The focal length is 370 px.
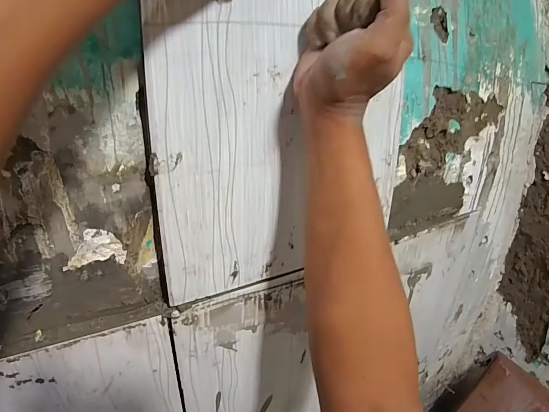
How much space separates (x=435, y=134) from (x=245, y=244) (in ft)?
0.97

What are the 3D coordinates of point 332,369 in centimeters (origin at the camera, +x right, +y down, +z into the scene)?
(4.7, 12.2, 26.2)

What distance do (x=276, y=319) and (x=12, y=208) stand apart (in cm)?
26.4

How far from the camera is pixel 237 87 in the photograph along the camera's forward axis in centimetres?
25.7

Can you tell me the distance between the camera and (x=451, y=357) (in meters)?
0.84

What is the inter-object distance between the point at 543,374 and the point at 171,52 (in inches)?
37.70

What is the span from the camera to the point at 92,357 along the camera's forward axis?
0.858 feet

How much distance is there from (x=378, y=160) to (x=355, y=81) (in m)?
0.15

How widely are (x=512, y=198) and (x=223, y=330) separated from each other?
0.67 m

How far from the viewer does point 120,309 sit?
278 millimetres

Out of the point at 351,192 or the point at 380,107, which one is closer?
the point at 351,192

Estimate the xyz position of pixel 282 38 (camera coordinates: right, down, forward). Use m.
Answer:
(0.009, -0.127, 0.263)

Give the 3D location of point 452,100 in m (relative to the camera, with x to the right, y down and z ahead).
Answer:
(0.234, -0.143, 0.437)

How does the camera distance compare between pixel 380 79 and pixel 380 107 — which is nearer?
pixel 380 79

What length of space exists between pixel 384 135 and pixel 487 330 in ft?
2.39

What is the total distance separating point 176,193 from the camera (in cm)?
25.8

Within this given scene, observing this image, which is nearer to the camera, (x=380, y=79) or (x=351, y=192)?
(x=380, y=79)

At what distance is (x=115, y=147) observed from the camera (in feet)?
0.78

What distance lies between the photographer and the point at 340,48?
0.21 meters

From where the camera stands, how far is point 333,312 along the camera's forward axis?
25.9cm

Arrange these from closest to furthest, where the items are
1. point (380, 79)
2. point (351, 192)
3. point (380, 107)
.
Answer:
point (380, 79) < point (351, 192) < point (380, 107)

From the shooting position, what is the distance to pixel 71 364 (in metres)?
0.25

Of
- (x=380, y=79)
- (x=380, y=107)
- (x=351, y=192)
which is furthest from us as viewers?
(x=380, y=107)
